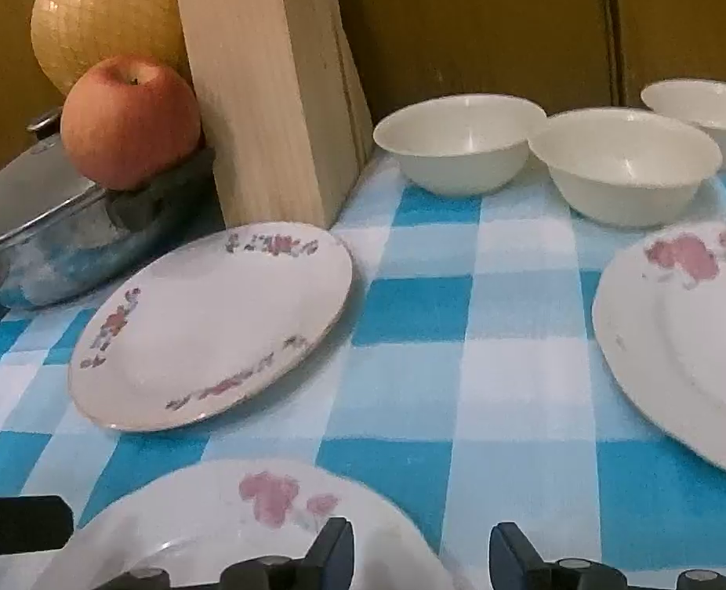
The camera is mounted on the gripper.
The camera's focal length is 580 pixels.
Looking through the camera, the point at (378, 224) is about 381 mm away.
The point at (636, 545) lies at roughly 169 mm from the camera.
In camera coordinates, the point at (21, 193) has a depth of 449 mm.
The Euclidean distance from the point at (190, 262) to the point at (378, 224) measures 127 mm.
